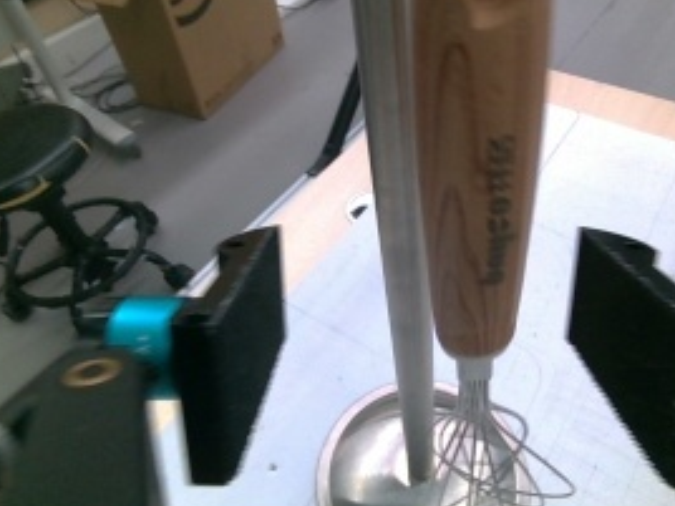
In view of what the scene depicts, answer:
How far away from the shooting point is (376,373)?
1.458 feet

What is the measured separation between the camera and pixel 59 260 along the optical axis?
1309 mm

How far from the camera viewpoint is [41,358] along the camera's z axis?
4.199ft

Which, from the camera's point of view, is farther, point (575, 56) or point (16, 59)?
point (16, 59)

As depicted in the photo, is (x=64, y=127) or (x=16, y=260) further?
(x=16, y=260)

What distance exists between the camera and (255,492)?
1.307 feet

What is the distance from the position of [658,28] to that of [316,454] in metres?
2.027

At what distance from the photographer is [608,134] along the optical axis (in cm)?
59.4

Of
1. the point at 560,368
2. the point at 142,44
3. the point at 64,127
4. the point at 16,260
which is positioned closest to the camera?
the point at 560,368

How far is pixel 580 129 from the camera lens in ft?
1.986

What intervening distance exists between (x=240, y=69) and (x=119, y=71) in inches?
19.90

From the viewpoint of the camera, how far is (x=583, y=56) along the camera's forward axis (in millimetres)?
1749

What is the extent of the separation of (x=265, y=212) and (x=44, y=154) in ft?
1.853

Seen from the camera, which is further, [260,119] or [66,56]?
[66,56]

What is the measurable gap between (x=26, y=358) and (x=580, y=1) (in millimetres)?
2130

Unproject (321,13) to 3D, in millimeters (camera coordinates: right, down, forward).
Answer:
(-63, -966, 2193)

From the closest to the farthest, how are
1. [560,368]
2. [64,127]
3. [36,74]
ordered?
1. [560,368]
2. [64,127]
3. [36,74]

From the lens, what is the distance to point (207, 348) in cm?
7.5

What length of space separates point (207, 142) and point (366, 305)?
1357mm

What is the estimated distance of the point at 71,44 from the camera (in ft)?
7.372

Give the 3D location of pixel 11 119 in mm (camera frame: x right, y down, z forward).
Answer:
(-652, -269, 1135)

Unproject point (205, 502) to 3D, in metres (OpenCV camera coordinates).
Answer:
(-0.093, 0.177, 0.399)

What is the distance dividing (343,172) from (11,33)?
1528 mm
